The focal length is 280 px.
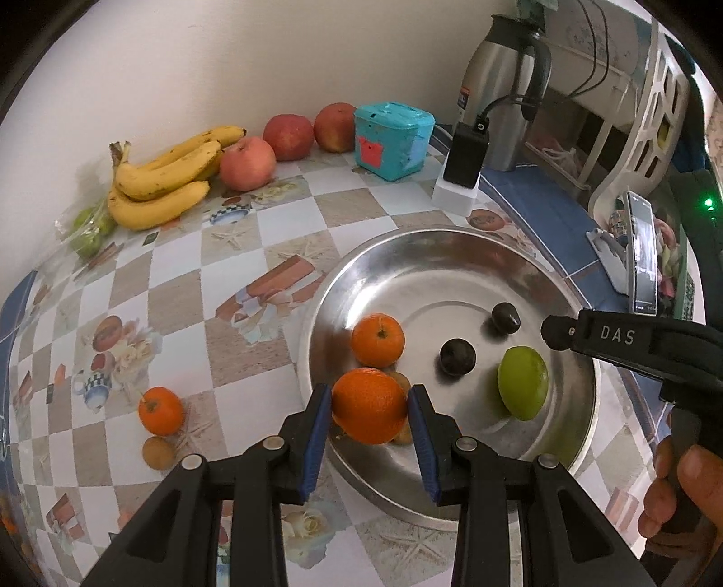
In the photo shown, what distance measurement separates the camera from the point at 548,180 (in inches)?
14.63

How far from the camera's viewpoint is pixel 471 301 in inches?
8.97

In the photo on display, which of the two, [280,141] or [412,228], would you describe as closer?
[412,228]

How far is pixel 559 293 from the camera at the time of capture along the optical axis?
0.202 m

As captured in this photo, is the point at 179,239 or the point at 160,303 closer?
the point at 160,303

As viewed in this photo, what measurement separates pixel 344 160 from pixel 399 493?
1.245 feet

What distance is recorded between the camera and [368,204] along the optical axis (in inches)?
11.21

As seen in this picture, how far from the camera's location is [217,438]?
16.4 cm

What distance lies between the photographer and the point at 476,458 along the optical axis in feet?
0.218

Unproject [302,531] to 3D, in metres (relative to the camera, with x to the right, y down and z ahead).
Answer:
(-0.041, 0.137, 0.136)

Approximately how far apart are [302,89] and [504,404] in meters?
0.478

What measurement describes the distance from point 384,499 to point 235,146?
37.2 cm

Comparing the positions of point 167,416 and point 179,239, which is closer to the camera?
point 167,416

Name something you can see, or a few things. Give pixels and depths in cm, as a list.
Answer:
- steel bowl [452,239]: 22.9 cm
- green fruit [523,382]: 16.1 cm
- orange [369,405]: 10.8 cm

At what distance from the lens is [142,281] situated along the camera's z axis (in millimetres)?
223

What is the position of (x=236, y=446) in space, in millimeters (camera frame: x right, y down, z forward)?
(-90, 89, 162)

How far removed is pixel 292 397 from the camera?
18.3 centimetres

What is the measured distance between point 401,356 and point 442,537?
136 millimetres
